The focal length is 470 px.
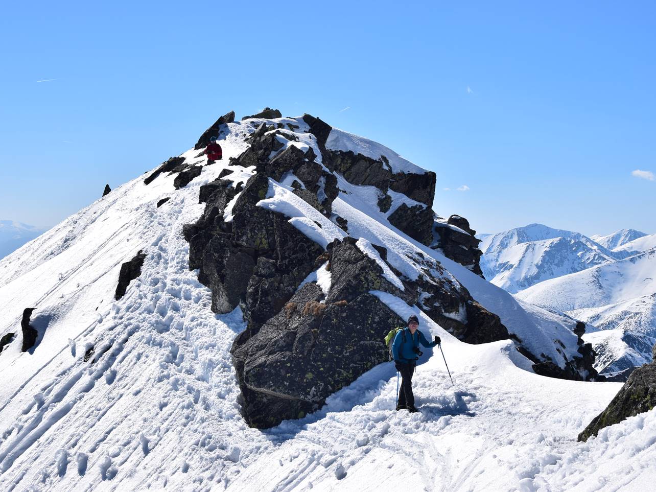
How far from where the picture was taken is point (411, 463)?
36.0 feet

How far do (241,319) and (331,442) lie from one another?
28.8ft

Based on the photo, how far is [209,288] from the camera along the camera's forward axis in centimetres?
2288

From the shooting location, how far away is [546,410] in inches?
457

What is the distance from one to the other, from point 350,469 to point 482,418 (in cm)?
350

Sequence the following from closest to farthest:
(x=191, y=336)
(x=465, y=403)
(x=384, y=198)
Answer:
(x=465, y=403), (x=191, y=336), (x=384, y=198)

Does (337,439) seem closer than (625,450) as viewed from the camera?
No

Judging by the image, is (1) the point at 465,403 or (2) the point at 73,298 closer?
(1) the point at 465,403

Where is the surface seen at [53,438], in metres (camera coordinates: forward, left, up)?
(17.30, 10.22, -7.17)

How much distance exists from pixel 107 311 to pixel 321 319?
12352mm

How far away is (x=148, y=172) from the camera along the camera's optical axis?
177 feet

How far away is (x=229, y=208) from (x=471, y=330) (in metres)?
16.6

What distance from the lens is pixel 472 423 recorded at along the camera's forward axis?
11629 mm

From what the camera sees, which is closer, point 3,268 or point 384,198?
point 3,268

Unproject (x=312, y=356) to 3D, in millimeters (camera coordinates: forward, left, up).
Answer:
(15781, 524, -3705)

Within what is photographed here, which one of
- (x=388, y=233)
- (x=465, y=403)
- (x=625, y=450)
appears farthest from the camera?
(x=388, y=233)

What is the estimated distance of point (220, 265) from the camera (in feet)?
73.6

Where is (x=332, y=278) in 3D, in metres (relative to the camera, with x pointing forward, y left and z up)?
(17.97, -0.18, -1.22)

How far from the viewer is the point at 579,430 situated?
1035 centimetres

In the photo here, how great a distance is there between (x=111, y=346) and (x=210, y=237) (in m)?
7.09

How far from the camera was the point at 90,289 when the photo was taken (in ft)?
84.5

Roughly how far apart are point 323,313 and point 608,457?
32.0 feet

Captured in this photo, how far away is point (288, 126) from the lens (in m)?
55.8
